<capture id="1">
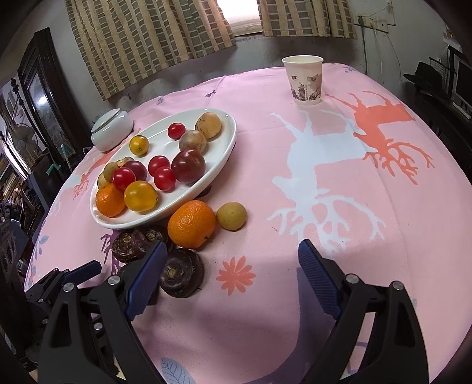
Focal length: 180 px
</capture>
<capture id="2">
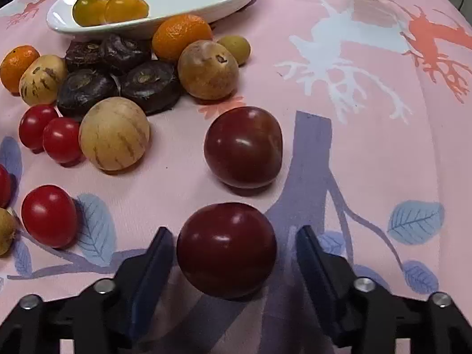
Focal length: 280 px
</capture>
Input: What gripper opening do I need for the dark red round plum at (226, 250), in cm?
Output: Around 3.9cm.
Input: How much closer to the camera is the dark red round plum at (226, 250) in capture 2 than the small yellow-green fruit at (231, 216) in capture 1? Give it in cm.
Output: 6.4cm.
